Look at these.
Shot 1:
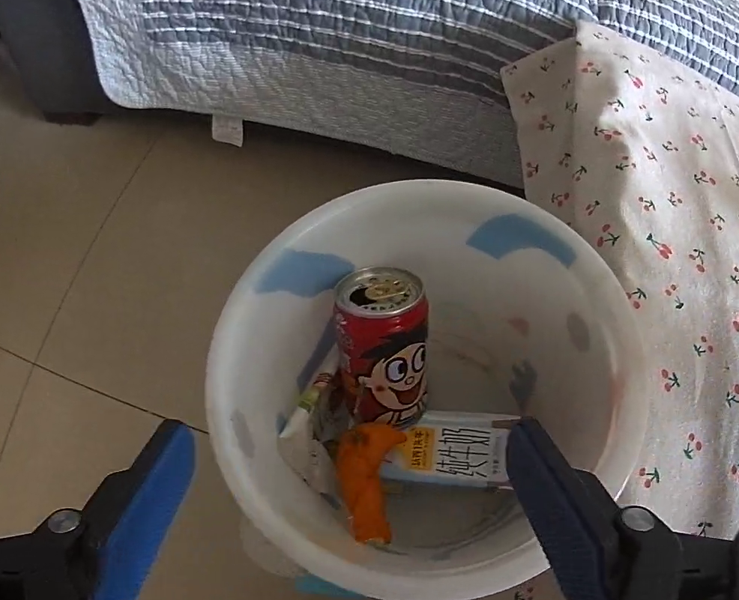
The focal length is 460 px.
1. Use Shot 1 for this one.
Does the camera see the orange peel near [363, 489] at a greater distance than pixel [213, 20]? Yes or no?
No
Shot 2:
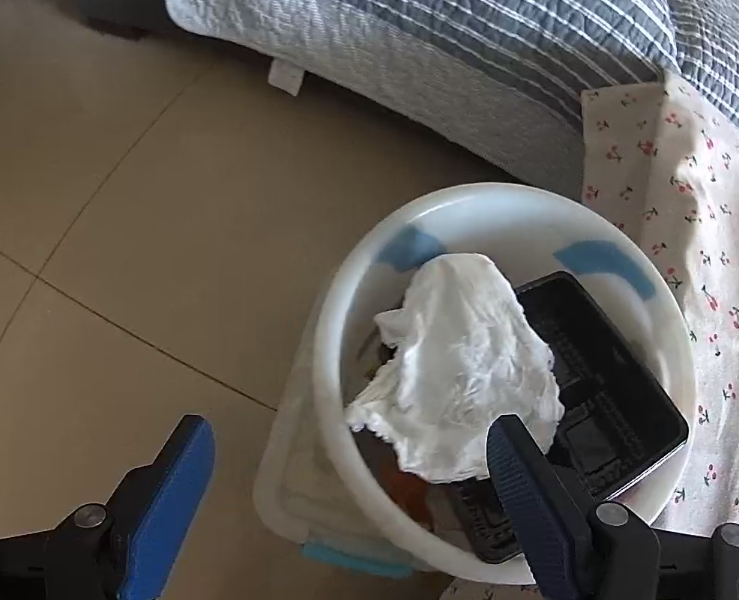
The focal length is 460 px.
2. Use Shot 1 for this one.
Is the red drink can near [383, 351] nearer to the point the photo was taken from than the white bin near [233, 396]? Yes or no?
No
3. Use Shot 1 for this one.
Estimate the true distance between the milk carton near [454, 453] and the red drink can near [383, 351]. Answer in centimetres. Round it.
9 centimetres
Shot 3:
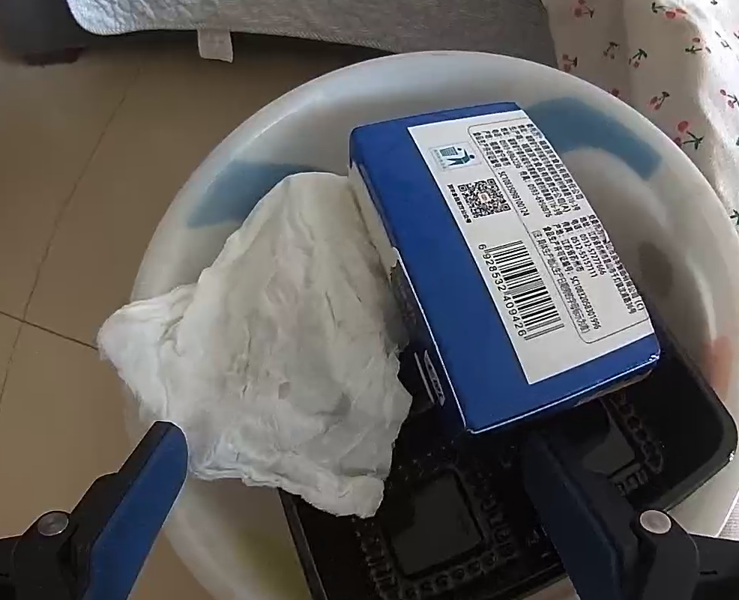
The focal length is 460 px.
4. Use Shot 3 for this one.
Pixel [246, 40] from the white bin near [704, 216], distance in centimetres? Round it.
56 centimetres
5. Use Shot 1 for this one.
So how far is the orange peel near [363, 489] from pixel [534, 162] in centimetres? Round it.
28 centimetres
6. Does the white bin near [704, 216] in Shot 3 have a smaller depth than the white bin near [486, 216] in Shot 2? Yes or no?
Yes
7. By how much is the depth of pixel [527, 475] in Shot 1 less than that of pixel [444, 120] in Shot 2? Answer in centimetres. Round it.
39 centimetres
